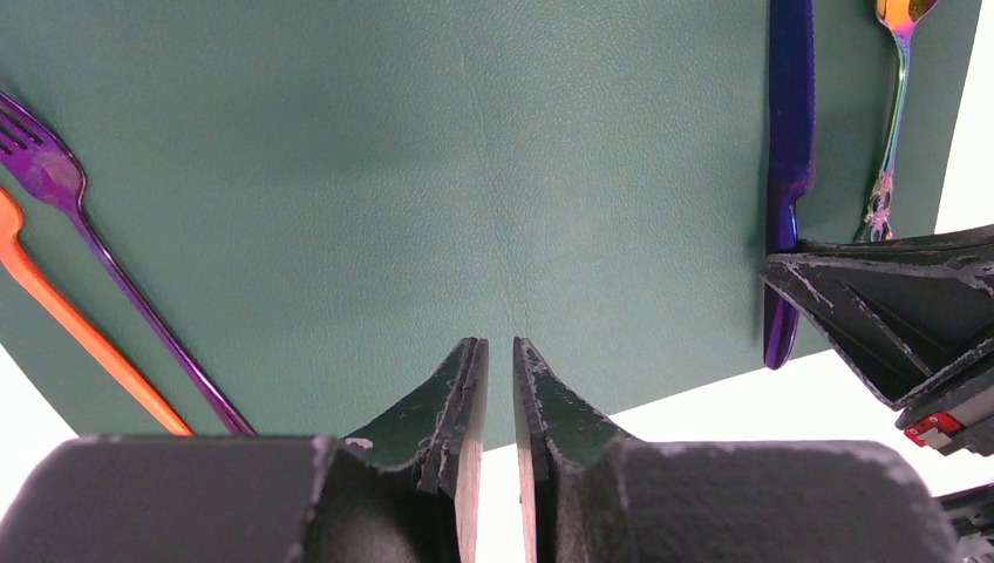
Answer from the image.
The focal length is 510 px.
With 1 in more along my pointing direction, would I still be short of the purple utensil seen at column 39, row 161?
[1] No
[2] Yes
[2] Yes

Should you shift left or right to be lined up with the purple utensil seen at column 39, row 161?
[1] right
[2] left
[2] left

